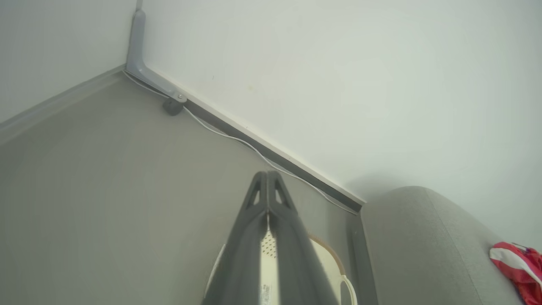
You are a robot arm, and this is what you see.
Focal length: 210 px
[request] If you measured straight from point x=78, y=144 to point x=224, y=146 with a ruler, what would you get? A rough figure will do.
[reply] Point x=78, y=144 and point x=224, y=146 sit about 0.40 m from each other.
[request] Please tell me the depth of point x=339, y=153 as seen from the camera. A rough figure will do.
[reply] Measured from the camera, point x=339, y=153 is 0.78 m away.
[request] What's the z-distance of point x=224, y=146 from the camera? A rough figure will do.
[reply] From the viewpoint of this photo, point x=224, y=146 is 0.75 m away.
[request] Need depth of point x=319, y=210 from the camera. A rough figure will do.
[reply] Relative to the camera, point x=319, y=210 sits at a depth of 0.82 m.
